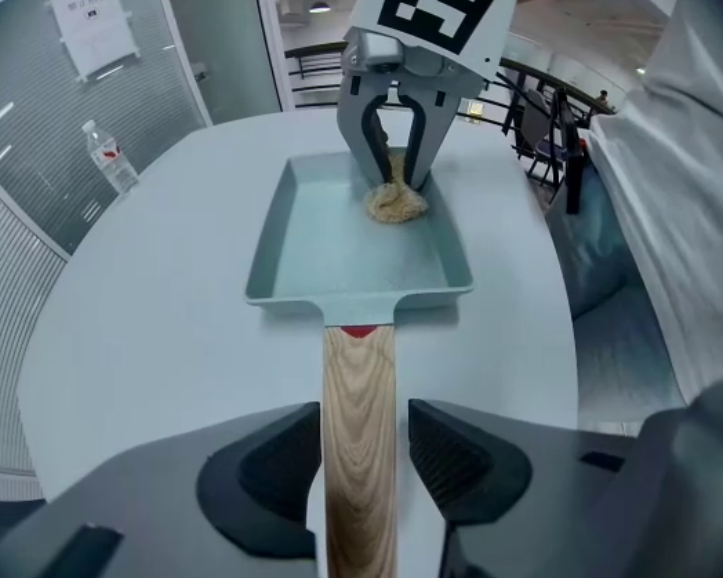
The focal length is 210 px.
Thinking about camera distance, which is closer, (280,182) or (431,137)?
(431,137)

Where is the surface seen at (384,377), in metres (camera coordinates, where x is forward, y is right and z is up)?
(0.096, 0.011, -0.043)

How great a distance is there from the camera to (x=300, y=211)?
22.1 centimetres

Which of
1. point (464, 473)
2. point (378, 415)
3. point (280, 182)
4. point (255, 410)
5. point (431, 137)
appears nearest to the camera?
point (464, 473)

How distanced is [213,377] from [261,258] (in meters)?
0.105

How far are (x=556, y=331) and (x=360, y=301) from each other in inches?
7.33

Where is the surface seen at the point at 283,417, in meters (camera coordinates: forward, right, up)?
(0.068, -0.030, -0.049)

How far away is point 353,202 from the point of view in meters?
0.226

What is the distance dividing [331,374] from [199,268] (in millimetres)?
202

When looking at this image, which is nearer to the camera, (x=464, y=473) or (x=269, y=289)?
(x=464, y=473)

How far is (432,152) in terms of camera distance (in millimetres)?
163

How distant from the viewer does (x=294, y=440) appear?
64 millimetres

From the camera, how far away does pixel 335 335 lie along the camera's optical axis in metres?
0.107

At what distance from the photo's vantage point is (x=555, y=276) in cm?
17.8

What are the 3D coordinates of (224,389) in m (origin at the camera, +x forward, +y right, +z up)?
(0.133, -0.107, -0.077)

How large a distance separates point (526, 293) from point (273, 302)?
22.2 cm

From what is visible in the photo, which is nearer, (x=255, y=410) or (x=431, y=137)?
(x=255, y=410)

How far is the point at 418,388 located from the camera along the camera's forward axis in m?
0.130

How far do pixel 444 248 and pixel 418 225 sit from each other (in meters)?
0.044

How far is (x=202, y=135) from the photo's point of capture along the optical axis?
18.17 inches

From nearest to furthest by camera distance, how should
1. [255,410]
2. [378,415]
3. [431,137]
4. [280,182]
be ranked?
1. [378,415]
2. [255,410]
3. [431,137]
4. [280,182]

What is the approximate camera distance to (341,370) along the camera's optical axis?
99 millimetres

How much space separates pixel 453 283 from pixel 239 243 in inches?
8.66
